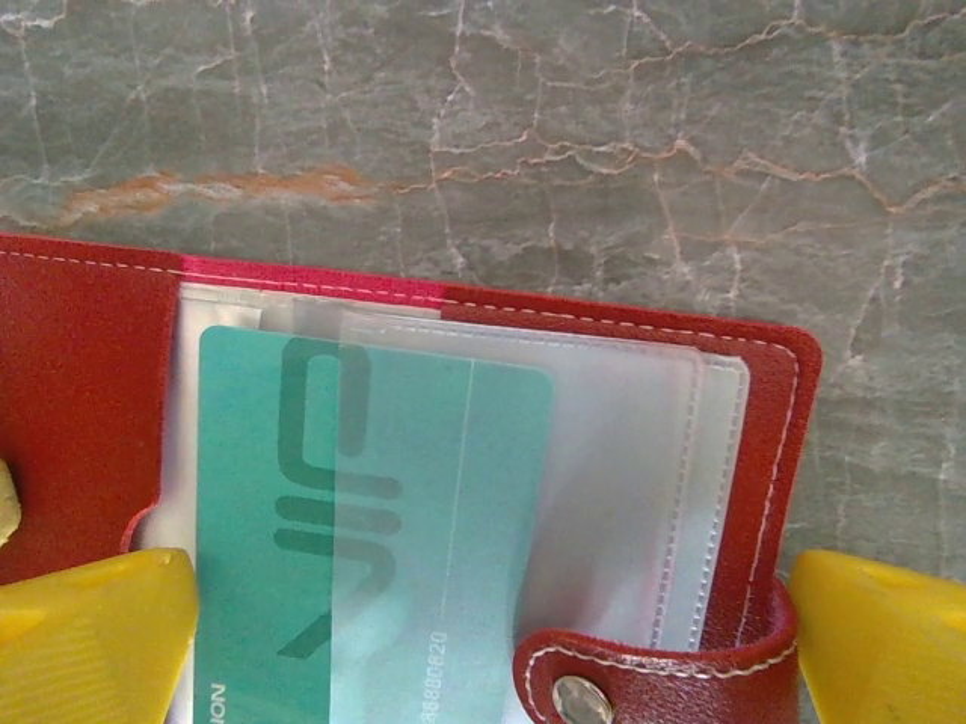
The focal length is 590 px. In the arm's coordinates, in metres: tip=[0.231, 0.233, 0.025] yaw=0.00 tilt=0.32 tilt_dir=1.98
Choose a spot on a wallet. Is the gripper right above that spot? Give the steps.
Wallet: at (625, 441)
Where the gripper would land: (493, 569)
Gap right in the image: about 0.020 m
Gap up in the image: about 0.022 m
Image right, in the arm's axes = (cos(yaw), sin(yaw)) = (cos(0.00), sin(0.00)) = (1.000, 0.000)
Image up, in the arm's axes = (-sin(yaw), cos(yaw)) = (0.000, 1.000)
Move = gap right * image right + gap up * image up = 0.020 * (1.000, 0.000) + 0.022 * (0.000, 1.000) = (0.020, 0.022) m
Goal = tip + move = (0.231, 0.233) + (0.020, 0.022) = (0.251, 0.255) m
Length of the move = sqrt(0.020^2 + 0.022^2) = 0.030 m
Lined up (within 0.02 m)? 0.030 >= 0.02, so no
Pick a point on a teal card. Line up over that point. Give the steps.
Teal card: at (370, 475)
Where the gripper would land: (493, 569)
Gap right in the image: about -0.020 m
Gap up in the image: about 0.016 m
Image right, in the arm's axes = (cos(yaw), sin(yaw)) = (cos(0.00), sin(0.00)) = (1.000, 0.000)
Image up, in the arm's axes = (-sin(yaw), cos(yaw)) = (0.000, 1.000)
Move = gap right * image right + gap up * image up = -0.020 * (1.000, 0.000) + 0.016 * (0.000, 1.000) = (-0.020, 0.016) m
Goal = tip + move = (0.231, 0.233) + (-0.020, 0.016) = (0.211, 0.249) m
Length of the move = sqrt((-0.020)^2 + 0.016^2) = 0.026 m
Lined up to begin with (within 0.02 m)? 0.026 >= 0.02, so no
